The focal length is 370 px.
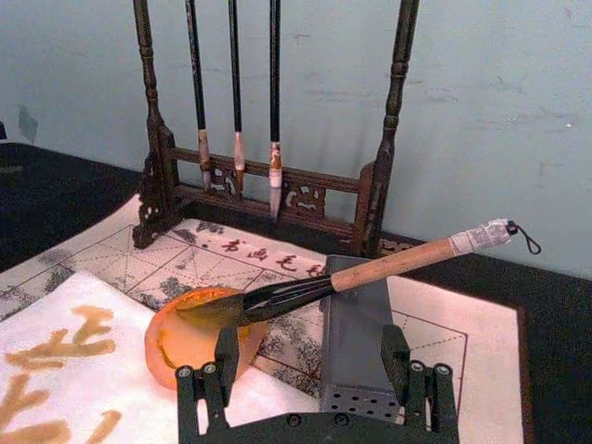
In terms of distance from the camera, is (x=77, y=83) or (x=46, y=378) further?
(x=77, y=83)

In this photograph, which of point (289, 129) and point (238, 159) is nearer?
point (238, 159)

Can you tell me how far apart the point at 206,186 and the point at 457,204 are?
284 millimetres

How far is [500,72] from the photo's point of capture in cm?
34.4

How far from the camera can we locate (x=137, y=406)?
0.25 metres

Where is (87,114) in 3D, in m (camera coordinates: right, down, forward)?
(-0.367, -0.193, 0.643)

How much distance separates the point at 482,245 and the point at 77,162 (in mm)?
706

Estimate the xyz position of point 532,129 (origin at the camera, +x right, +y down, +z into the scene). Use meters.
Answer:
(0.233, -0.091, 0.353)

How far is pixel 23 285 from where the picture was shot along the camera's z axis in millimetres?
364

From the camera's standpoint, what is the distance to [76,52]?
0.59m

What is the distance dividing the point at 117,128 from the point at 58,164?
0.489 feet

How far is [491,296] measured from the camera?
357 millimetres

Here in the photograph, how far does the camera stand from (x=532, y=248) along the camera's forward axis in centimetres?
40.0

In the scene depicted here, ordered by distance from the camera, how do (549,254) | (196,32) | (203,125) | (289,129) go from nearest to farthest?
(196,32), (203,125), (549,254), (289,129)

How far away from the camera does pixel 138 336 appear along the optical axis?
306 millimetres

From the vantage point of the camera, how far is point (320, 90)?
432mm

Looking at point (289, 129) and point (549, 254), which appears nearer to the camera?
point (549, 254)

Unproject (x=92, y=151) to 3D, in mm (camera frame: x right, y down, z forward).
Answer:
(-378, -134, 680)

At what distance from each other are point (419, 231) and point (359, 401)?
292mm

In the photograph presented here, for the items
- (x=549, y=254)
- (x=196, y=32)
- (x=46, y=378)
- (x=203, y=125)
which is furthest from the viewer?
(x=549, y=254)

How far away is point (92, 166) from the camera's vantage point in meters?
0.66

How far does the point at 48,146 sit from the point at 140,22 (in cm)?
52.8

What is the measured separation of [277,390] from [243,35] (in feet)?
1.31
